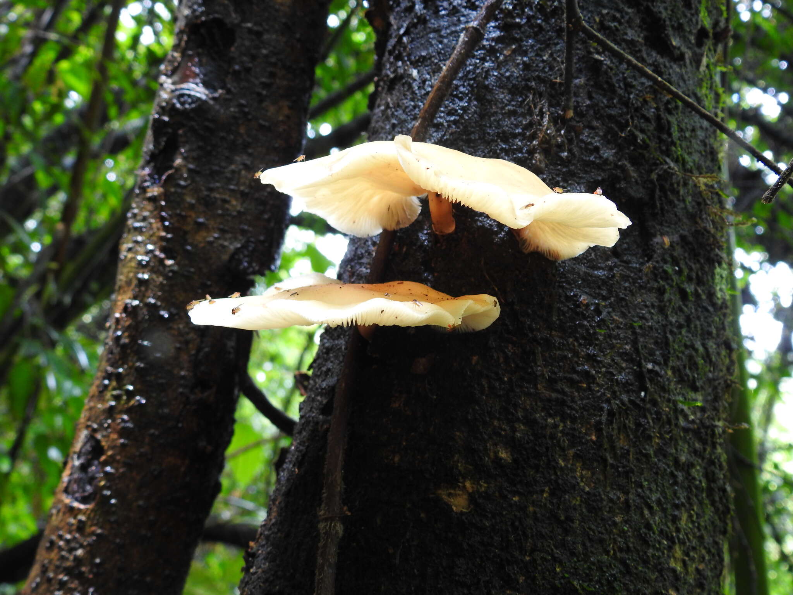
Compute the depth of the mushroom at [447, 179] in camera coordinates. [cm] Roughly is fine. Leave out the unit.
21
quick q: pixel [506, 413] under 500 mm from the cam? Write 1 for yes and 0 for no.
1
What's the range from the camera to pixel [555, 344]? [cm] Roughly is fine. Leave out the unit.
24
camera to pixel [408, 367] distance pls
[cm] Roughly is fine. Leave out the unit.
24
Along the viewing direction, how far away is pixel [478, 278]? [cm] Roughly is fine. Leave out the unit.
25
